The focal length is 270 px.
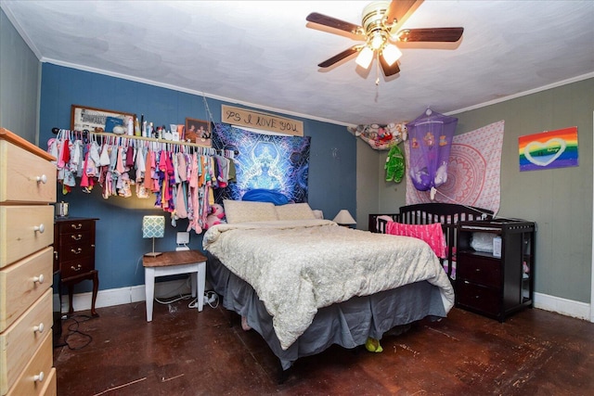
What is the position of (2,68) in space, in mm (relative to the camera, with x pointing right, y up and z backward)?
(-2001, 882, -1812)

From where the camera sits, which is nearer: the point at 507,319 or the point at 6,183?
the point at 6,183

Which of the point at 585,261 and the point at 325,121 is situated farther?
the point at 325,121

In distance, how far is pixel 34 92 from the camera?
7.77ft

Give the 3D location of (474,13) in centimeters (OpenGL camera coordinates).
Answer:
(118, 123, -178)

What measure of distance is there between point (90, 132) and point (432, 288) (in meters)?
3.39

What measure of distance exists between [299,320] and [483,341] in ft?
5.47

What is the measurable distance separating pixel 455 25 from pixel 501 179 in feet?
6.85

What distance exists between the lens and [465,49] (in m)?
2.19

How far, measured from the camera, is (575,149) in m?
2.66

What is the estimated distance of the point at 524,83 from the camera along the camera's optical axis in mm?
2781

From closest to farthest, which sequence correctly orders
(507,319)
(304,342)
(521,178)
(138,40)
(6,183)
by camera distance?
(6,183), (304,342), (138,40), (507,319), (521,178)

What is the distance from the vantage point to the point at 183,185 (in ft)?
9.36

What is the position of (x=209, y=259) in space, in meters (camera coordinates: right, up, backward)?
(-0.99, -0.69, -3.02)

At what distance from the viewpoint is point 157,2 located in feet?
5.69

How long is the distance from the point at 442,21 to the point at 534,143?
6.59 ft

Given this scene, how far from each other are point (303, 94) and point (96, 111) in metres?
2.18

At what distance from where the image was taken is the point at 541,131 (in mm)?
2885

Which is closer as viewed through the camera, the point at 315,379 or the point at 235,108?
the point at 315,379

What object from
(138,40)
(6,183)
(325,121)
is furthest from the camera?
(325,121)

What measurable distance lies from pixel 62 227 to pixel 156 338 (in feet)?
3.81

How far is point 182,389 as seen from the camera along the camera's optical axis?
1.54 m

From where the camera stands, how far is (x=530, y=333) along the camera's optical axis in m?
2.27
